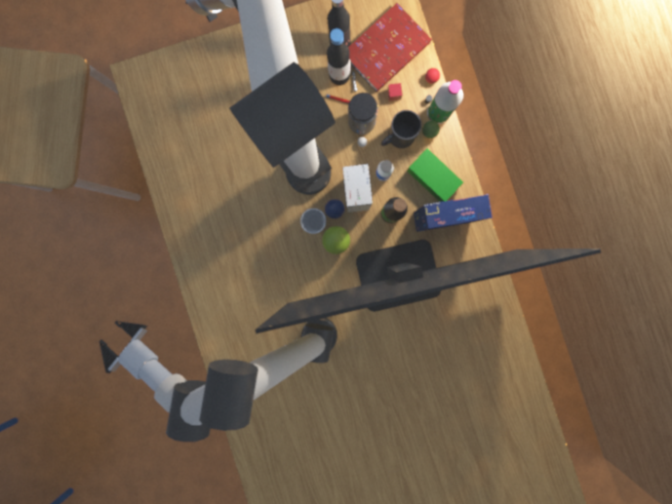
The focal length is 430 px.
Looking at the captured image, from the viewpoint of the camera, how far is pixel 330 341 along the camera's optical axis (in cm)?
110.2

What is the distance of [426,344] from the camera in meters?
1.221

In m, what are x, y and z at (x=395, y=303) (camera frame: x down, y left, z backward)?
(0.145, -0.169, -1.214)

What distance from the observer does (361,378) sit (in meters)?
1.228

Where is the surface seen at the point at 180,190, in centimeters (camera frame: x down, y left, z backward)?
(-17.7, 44.4, -124.5)

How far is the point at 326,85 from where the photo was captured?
122.9cm

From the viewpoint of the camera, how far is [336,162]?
1.228 m

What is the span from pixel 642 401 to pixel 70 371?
7.134ft

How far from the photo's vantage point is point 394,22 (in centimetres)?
119.7

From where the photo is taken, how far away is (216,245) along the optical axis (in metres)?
1.242

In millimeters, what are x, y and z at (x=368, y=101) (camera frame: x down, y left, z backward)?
(-385, -83, -1090)

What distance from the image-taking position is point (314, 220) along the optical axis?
1.227 meters

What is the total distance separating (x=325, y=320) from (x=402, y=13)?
0.892m

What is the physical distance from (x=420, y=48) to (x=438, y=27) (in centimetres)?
76.2

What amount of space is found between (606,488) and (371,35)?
2007mm

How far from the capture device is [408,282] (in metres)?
0.934

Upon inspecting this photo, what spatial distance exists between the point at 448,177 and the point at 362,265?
0.339 m

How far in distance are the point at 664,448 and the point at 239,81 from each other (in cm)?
171.6
